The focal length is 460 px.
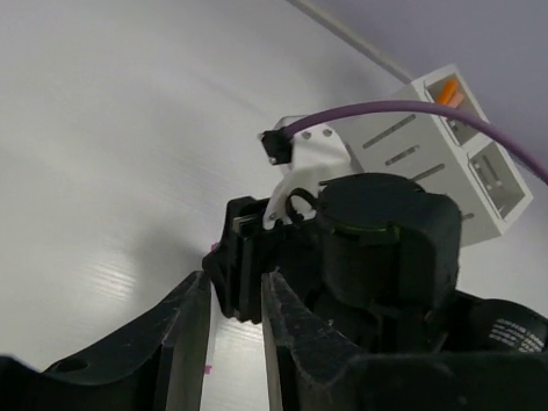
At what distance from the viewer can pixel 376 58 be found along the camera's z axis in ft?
2.31

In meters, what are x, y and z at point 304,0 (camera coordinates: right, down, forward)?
(0.043, -0.289, 0.658)

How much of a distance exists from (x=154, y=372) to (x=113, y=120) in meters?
0.39

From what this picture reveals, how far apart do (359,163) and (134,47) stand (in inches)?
11.78

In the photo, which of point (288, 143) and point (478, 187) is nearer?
point (288, 143)

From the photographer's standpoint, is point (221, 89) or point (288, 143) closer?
point (288, 143)

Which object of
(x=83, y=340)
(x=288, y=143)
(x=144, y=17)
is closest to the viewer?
(x=288, y=143)

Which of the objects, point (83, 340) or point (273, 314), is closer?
point (273, 314)

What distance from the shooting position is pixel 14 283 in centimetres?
32.8

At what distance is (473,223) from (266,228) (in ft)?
0.95

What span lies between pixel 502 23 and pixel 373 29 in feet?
0.57

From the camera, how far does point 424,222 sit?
21.4 cm

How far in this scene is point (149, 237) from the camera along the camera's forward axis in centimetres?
40.0

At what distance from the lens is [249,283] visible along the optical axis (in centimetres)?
32.5

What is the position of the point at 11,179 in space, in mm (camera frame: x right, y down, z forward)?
(-210, -21, 351)

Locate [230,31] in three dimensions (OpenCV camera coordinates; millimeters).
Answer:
(-52, -205, 547)

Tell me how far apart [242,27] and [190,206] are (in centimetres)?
25.4

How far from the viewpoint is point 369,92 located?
0.66m

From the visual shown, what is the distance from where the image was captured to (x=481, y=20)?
2.165 feet

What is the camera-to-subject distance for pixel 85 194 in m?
0.38

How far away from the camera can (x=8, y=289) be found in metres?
0.32

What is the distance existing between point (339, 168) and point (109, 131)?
0.23m

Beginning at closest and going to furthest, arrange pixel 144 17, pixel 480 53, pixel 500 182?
pixel 144 17 < pixel 500 182 < pixel 480 53
